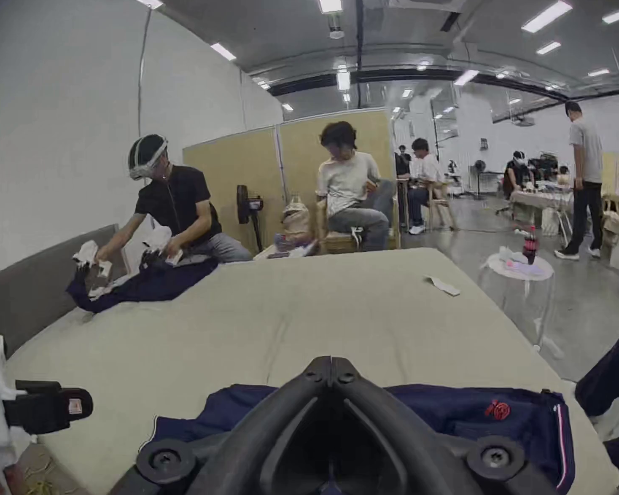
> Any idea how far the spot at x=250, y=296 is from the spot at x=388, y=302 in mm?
About 472 mm apart.
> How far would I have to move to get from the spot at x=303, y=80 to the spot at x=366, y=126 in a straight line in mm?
Estimated: 5603 mm.
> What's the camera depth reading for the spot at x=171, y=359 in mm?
About 512 mm from the camera.
